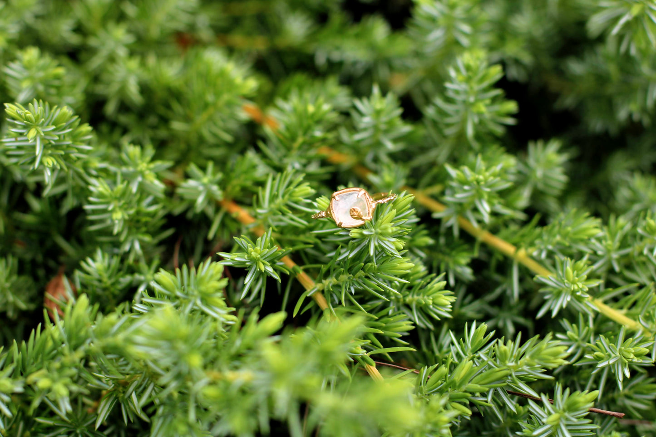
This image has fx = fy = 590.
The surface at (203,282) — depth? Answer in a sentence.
From where the picture was taken, the surface at (203,282) is about 116 millimetres away.
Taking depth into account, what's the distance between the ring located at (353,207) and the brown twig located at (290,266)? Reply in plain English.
Straight-line distance, the ring located at (353,207) to the brown twig located at (290,266): 21 millimetres.
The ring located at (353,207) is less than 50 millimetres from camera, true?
no
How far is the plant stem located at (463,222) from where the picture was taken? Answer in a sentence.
Seen from the camera, the plant stem located at (463,222) lies at a depth of 155 millimetres.
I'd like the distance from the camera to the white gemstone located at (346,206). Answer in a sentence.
From the lens, the white gemstone located at (346,206) is about 128 millimetres away.
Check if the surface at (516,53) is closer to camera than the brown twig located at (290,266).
no
